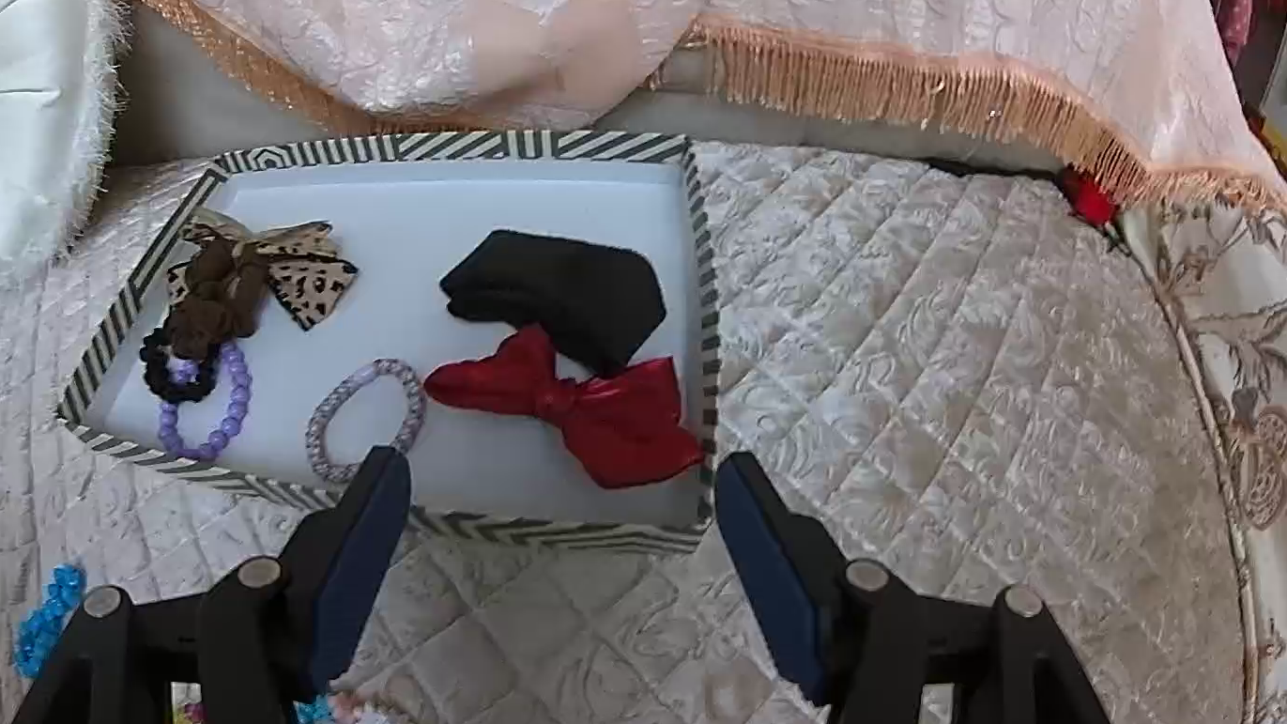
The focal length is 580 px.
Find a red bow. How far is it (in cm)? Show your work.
Location: (617, 423)
Edges: (433, 372), (693, 436)
Apparent size = √((693 − 433)² + (436 − 372)²) = 268 px
Physical size ≈ 10.5 cm
Distance from the camera = focal length × physical size ÷ apparent size = 580 × 10.5 ÷ 268 = 22.7 cm
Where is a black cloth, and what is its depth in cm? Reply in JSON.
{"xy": [595, 297], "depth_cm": 24.3}
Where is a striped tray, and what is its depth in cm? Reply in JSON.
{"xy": [105, 364], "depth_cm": 25.9}
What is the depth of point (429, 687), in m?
0.176
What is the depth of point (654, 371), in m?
0.238
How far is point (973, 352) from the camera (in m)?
0.246
